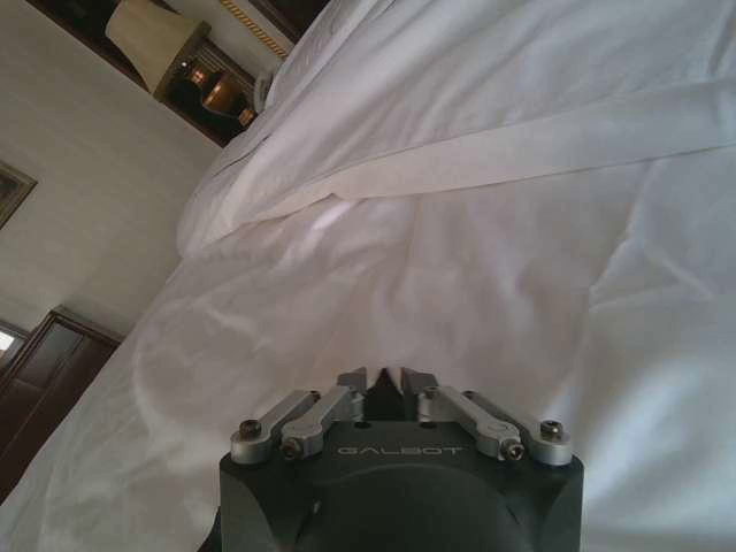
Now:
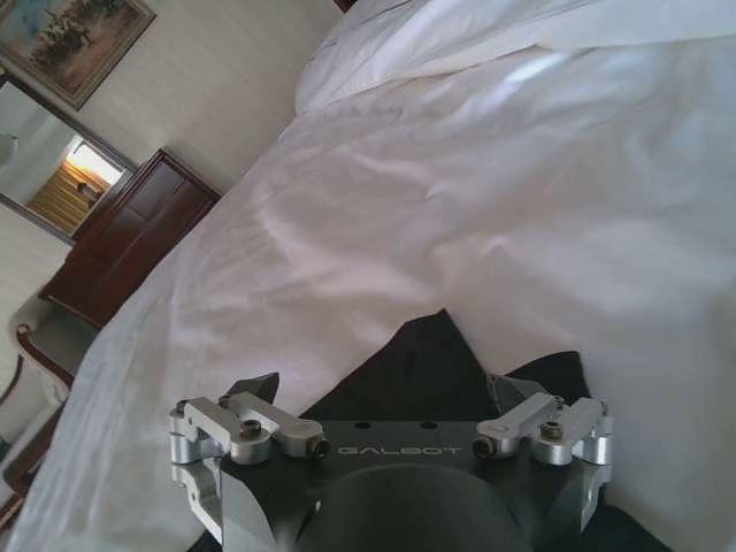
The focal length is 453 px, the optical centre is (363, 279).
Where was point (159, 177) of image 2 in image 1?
[53, 340]
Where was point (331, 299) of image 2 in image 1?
[178, 478]
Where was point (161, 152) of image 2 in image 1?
[53, 313]
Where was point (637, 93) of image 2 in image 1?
[392, 240]
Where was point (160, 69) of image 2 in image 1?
[45, 231]
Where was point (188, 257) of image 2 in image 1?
[69, 434]
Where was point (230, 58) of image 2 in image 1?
[120, 208]
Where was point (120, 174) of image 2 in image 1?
[8, 344]
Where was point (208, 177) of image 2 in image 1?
[110, 328]
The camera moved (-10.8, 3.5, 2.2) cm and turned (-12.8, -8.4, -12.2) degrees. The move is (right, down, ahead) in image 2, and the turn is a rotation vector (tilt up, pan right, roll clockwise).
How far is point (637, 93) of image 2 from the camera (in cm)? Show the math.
In image 1: (392, 240)
Lens distortion: small
With the camera's turn undone = (392, 240) rotated by (12.8, 8.4, 12.2) degrees = (482, 148)
Shift in x = 482 - 637 = -155 px
Pixels from centre = 482 - 363 = 119 px
Depth = (focal length · move right - pixels from centre · move ahead) / shift = (453 · (-10.8) - 119 · 2.2) / (-155) = (-4892.4 - 261.8) / (-155) = -5154.2 / (-155) = 33.3 cm
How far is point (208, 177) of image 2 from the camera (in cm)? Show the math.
In image 1: (110, 328)
Lens distortion: small
With the camera's turn undone = (110, 328) rotated by (12.8, 8.4, 12.2) degrees = (194, 182)
Shift in x = 194 - 208 = -14 px
Pixels from centre = 194 - 363 = -169 px
Depth = (focal length · move right - pixels from centre · move ahead) / shift = (453 · (-10.8) - (-169) · 2.2) / (-14) = (-4892.4 - (-371.8)) / (-14) = -4520.6 / (-14) = 322.9 cm
